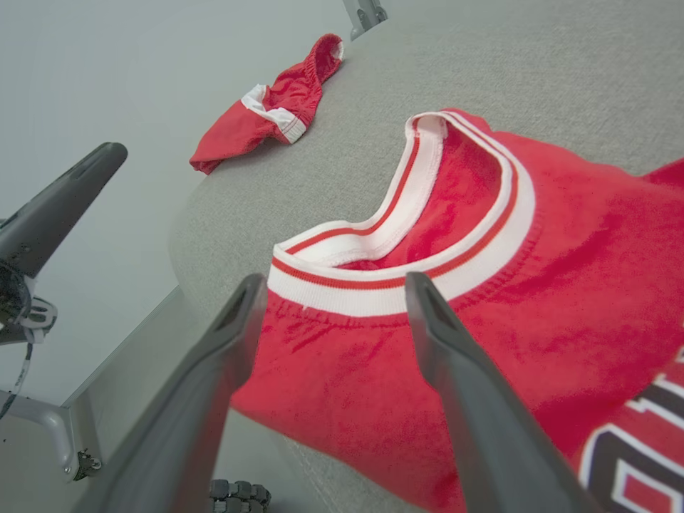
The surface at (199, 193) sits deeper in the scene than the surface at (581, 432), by 344 mm.
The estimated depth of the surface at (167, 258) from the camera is 823 mm.
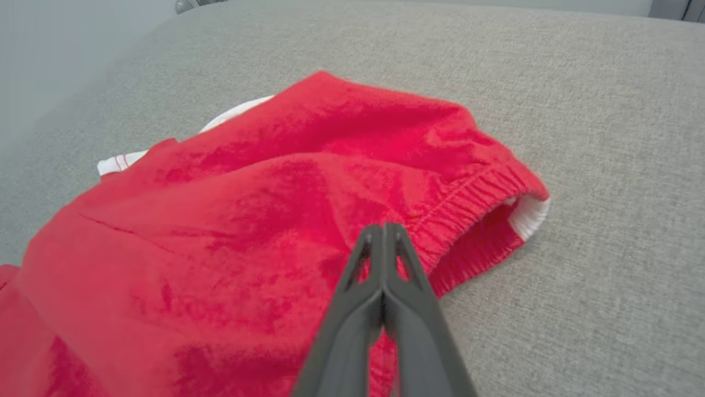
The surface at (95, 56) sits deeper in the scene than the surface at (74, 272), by 609 mm.
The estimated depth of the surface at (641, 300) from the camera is 135 mm.
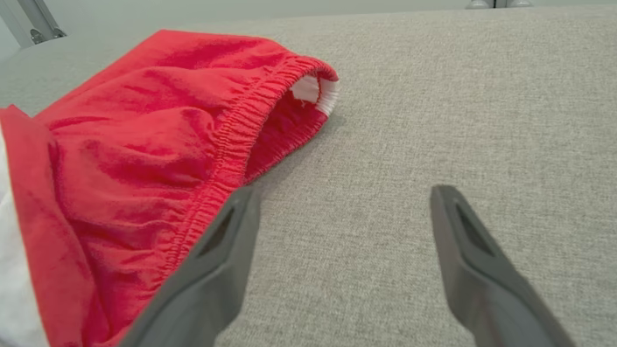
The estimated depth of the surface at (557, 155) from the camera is 208 mm.
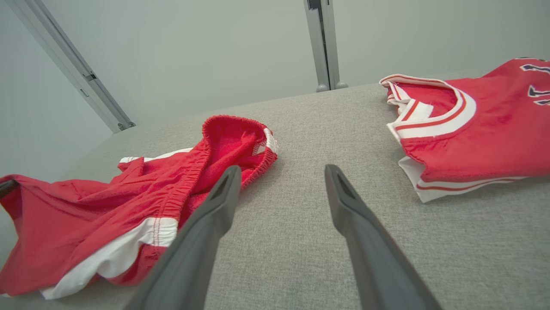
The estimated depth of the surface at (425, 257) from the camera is 147 mm.
